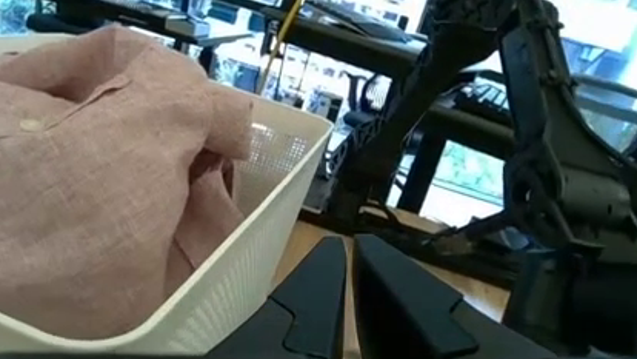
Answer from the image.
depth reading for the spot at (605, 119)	2097 millimetres
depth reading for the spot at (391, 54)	1079 millimetres
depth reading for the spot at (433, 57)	571 millimetres
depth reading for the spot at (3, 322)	141 millimetres
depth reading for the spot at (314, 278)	82 millimetres
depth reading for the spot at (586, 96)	2071 millimetres
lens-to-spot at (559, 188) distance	352 millimetres
